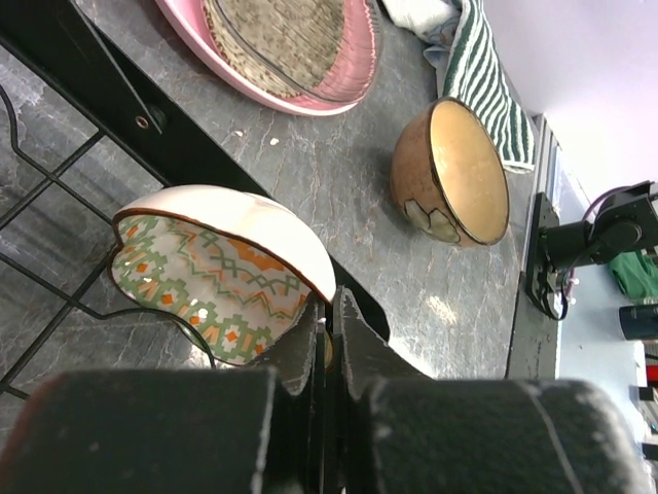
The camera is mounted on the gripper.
[request] quick q: the point at x=441, y=375 under 20 inches from the cam?
A: Yes B: No
[reply] A: Yes
[request] which is deeper the point at x=410, y=253 or the point at x=218, y=181
A: the point at x=218, y=181 B: the point at x=410, y=253
[reply] B: the point at x=410, y=253
[request] need distance the point at x=501, y=285 to the point at x=441, y=375
A: 7 inches B: 28 inches C: 11 inches D: 18 inches
[reply] A: 7 inches
[request] When you look at this picture and think about how far things are from the camera, which would you say is nearer, the point at x=607, y=19 or the point at x=501, y=285?
A: the point at x=607, y=19 B: the point at x=501, y=285
[reply] B: the point at x=501, y=285
[request] I'd like the distance from the camera to the point at x=597, y=343.
A: 27 inches B: 14 inches C: 51 inches
[reply] A: 27 inches
[request] what is distance of the point at x=509, y=265 to the camera
A: 3 inches B: 20 inches C: 11 inches D: 6 inches
[reply] B: 20 inches
[request] Distance between the point at x=218, y=181 and the point at x=607, y=19 please
A: 28 inches B: 13 inches
[reply] A: 28 inches
